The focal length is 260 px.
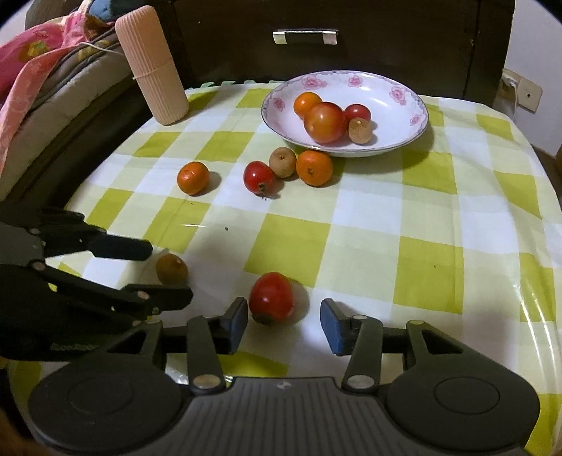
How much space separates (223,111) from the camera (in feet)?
1.106

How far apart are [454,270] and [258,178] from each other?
0.181 m

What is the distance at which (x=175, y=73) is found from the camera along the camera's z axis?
290 millimetres

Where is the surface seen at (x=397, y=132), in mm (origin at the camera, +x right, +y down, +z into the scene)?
(123, -122, 247)

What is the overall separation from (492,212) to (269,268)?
0.683 feet

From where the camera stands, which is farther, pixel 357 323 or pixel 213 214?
pixel 213 214

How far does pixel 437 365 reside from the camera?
58mm

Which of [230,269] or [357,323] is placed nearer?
[357,323]

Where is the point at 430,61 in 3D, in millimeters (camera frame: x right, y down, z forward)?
(196, -244, 245)

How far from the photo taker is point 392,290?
17.5 centimetres

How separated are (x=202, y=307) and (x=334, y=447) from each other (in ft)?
0.552

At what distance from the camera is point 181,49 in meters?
0.354

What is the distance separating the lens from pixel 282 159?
0.229m

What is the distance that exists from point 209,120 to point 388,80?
25.1 centimetres

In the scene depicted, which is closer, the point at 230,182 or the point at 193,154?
the point at 230,182

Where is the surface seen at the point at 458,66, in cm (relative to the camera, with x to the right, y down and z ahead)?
(23.3, -23.7, 22.7)

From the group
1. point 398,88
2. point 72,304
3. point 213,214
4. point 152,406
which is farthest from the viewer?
point 398,88

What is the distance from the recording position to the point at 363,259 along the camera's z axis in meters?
0.192

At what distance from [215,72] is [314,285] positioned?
0.418 meters

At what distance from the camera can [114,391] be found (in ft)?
0.147

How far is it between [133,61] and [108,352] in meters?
0.361

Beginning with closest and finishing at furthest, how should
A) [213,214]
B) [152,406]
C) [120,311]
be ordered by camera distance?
1. [152,406]
2. [120,311]
3. [213,214]

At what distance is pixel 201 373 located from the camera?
0.060 m
